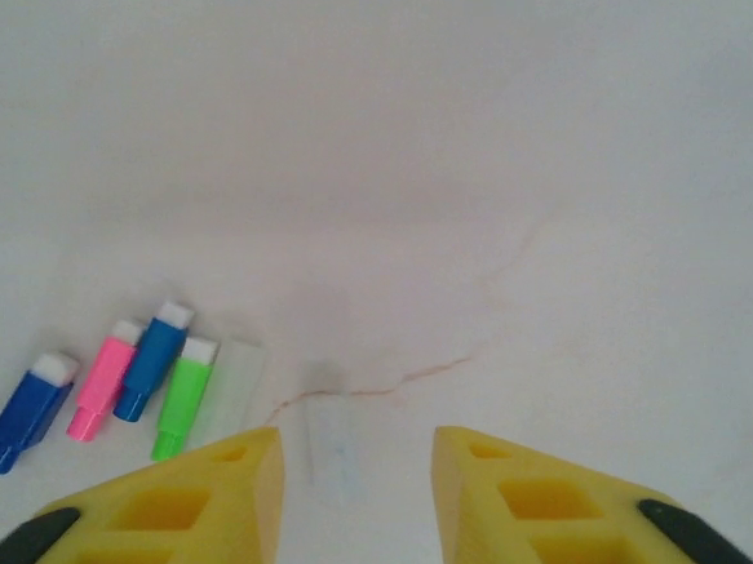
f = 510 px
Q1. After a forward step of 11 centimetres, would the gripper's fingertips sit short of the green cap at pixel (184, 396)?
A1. No

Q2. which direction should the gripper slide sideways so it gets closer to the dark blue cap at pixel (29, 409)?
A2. left

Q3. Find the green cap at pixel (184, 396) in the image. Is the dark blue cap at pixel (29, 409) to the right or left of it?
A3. left

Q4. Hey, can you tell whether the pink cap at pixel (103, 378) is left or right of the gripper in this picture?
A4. left

